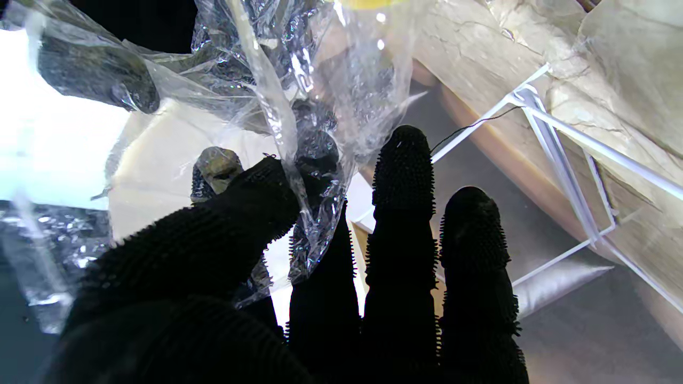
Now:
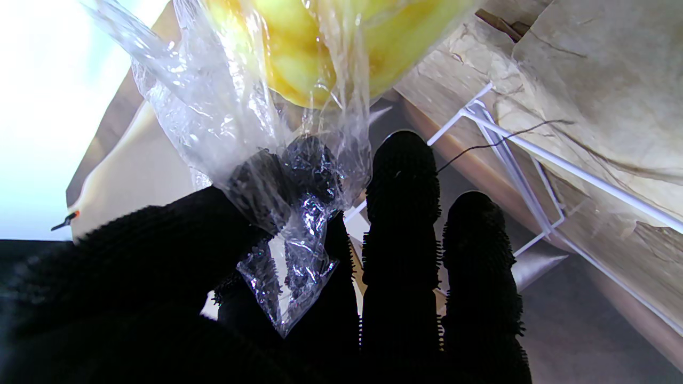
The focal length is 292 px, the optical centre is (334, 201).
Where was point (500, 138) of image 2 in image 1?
[551, 131]
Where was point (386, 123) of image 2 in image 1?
[420, 109]
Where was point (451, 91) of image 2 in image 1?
[496, 75]
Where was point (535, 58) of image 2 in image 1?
[612, 32]
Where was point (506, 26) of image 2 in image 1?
out of view
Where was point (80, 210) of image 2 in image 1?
[117, 183]
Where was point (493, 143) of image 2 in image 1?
[542, 136]
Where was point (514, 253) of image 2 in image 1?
[551, 258]
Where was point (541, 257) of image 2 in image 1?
[582, 266]
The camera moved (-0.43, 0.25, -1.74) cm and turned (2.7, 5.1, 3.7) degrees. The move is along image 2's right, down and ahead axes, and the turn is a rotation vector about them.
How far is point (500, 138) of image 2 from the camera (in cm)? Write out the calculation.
In image 1: (551, 131)
Lens distortion: small
Corrected for the turn = (551, 131) rotated by (-2.7, -5.1, -3.7) degrees = (507, 137)
Disparity in x = 507 − 500 = 7 px, too small to triangulate
Depth ≈ 23.8 cm
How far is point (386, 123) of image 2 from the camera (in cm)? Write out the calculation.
In image 1: (420, 109)
Lens distortion: small
Corrected for the turn = (420, 109) rotated by (-2.7, -5.1, -3.7) degrees = (386, 121)
Disparity in y = 121 − 123 = -2 px, too small to triangulate
Depth ≈ 57.4 cm
